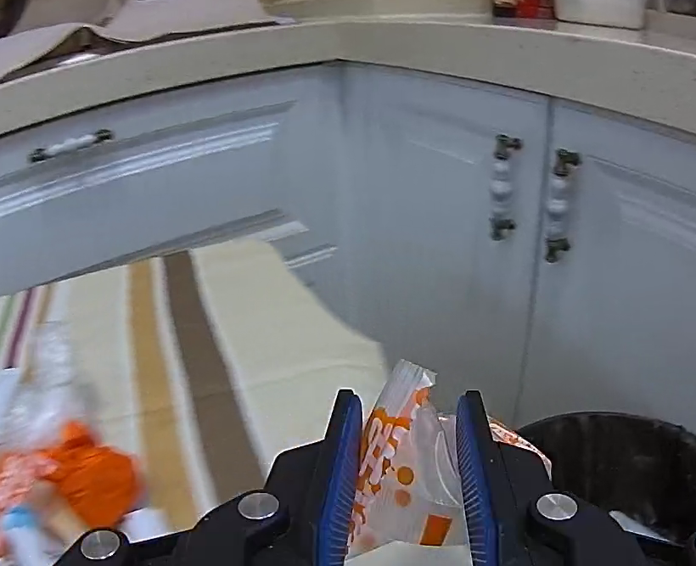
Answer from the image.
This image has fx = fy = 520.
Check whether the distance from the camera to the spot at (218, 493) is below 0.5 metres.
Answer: Yes
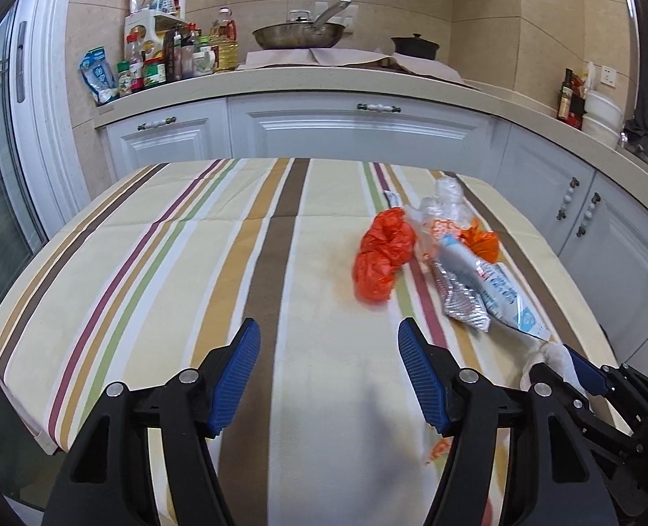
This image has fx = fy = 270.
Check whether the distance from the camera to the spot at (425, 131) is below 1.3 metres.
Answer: Yes
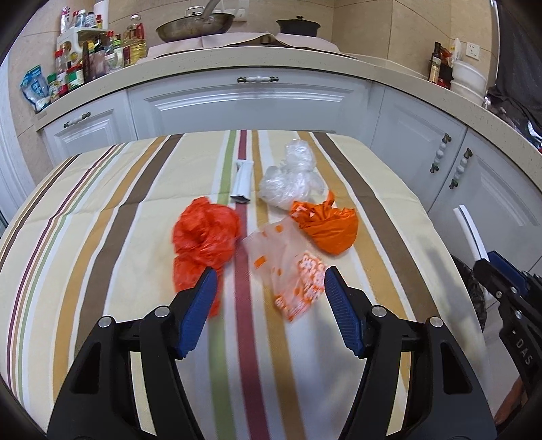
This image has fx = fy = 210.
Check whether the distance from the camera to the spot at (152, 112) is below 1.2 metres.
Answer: Yes
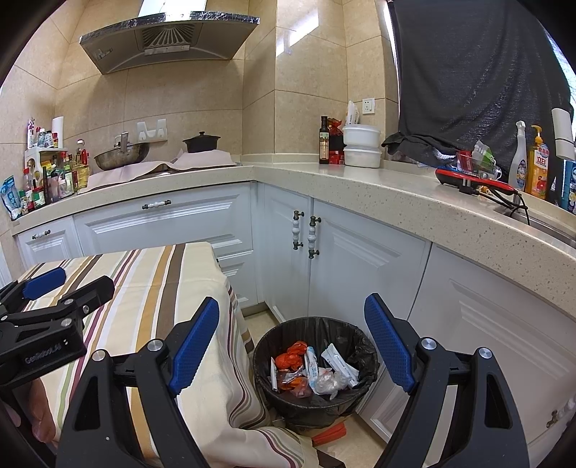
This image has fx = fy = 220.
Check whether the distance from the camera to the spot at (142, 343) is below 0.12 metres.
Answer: No
